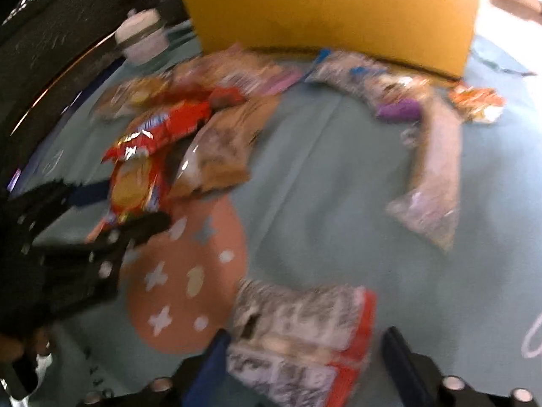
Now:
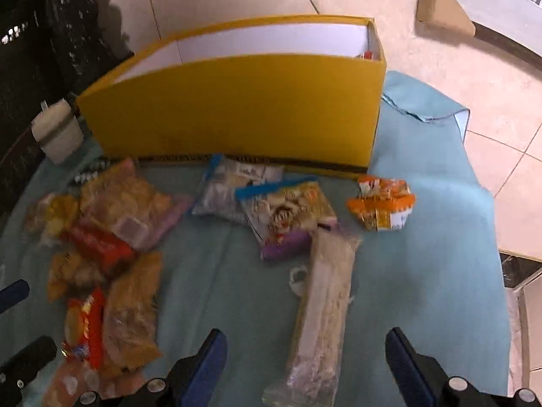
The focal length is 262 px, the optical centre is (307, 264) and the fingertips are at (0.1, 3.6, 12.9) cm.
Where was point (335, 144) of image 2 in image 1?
[435, 50]
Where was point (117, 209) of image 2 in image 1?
[225, 69]
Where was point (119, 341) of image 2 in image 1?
[205, 157]
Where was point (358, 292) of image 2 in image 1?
[465, 153]
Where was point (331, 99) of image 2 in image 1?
[436, 14]
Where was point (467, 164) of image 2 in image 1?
[535, 108]
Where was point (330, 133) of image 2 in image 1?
[431, 40]
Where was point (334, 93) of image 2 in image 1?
[438, 10]
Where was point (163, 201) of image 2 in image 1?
[275, 69]
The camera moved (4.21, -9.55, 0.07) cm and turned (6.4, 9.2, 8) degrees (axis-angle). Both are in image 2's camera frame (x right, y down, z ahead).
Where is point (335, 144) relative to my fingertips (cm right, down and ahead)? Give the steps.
Match in image 1: (435, 50)
Lens distortion: too large to triangulate
Depth by eye ≈ 20.0 cm
Right of the camera ≈ 2.3 cm
Down from the camera ≈ -10.0 cm
Offset = (right, down, depth) − fingertips = (2.3, -10.0, 20.0) − (0.1, 3.6, 12.9) = (2.2, -13.6, 7.1) cm
Is that point where the fingertips would close? no
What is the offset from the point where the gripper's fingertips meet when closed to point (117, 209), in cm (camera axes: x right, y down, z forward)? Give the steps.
Match in image 1: (225, 69)
Lens distortion: too large to triangulate
Depth by eye ≈ 18.6 cm
Right of the camera ≈ -17.1 cm
Down from the camera ≈ -5.0 cm
Offset = (right, down, depth) − fingertips = (-17.1, -5.0, 18.6) − (0.1, 3.6, 12.9) = (-17.2, -8.6, 5.7) cm
Is that point where the fingertips would close? no
